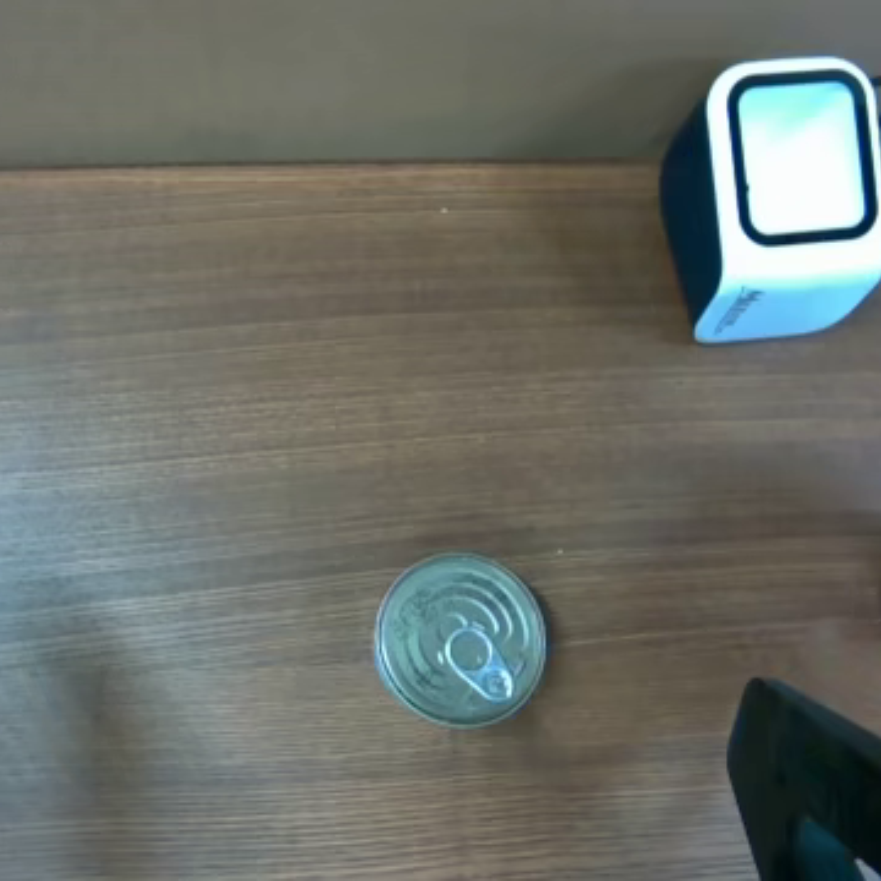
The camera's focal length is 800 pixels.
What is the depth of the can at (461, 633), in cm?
34.6
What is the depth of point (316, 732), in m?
0.365
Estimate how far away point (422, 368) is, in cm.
42.5
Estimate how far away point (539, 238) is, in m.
0.453
